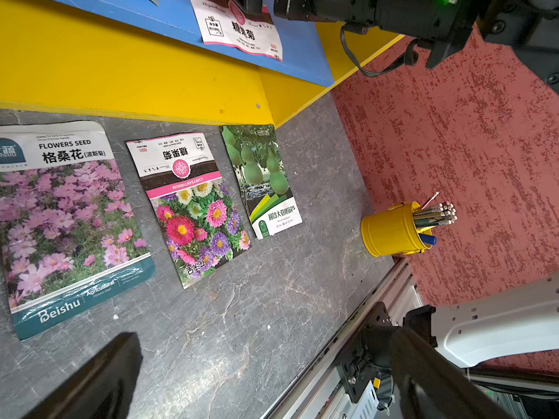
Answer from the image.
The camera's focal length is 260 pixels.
For a narrow frame that holds only half the photo, right or left, which half should go in so the hollyhock bag @ (42, 172) is included?
left
Would it be wrong to say the hollyhock bag @ (42, 172) is in the left half of the picture?
no
